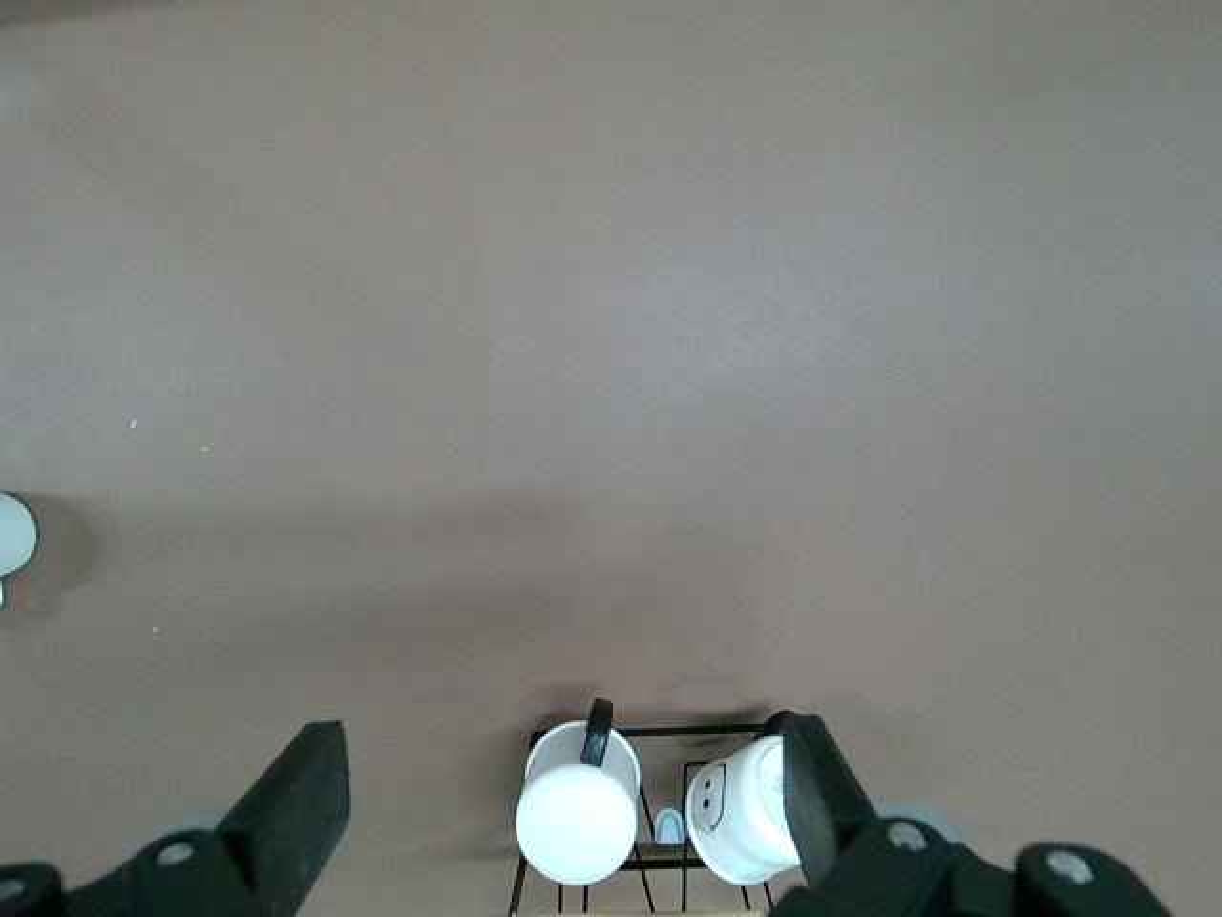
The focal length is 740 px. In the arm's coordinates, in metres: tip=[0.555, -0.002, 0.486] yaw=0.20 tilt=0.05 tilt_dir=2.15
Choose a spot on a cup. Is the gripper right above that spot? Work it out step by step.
Cup: pixel (575, 822)
Going straight down, the gripper lands at: (608, 493)
Offset right in the picture: about -0.023 m
Offset up in the picture: about -0.215 m
Picture right, in the arm's axes = (cos(yaw), sin(yaw)) = (cos(0.20), sin(0.20)) = (0.980, 0.199)
Picture up, in the arm's axes = (-sin(yaw), cos(yaw)) = (-0.199, 0.980)
Move = offset right * picture right + offset up * picture up = -0.023 * (0.980, 0.199) + (-0.215) * (-0.199, 0.980) = (0.020, -0.215) m
Target = tip + move = (0.555, -0.002) + (0.020, -0.215) = (0.575, -0.217) m
Distance to move = sqrt(0.020^2 + (-0.215)^2) = 0.216 m
Lined up (within 0.02 m)? 0.216 >= 0.02, so no
